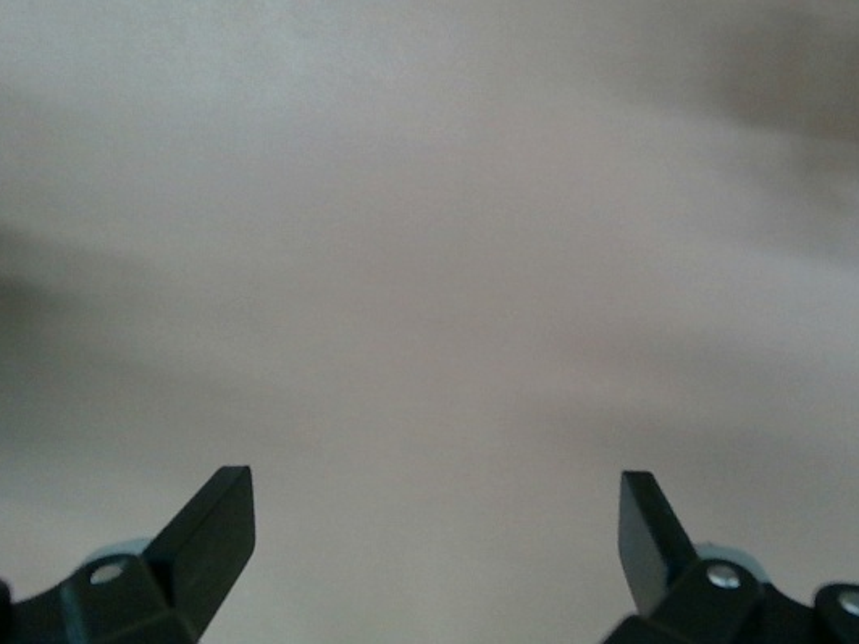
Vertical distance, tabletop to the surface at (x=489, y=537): 0 mm.
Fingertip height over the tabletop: 399 mm.
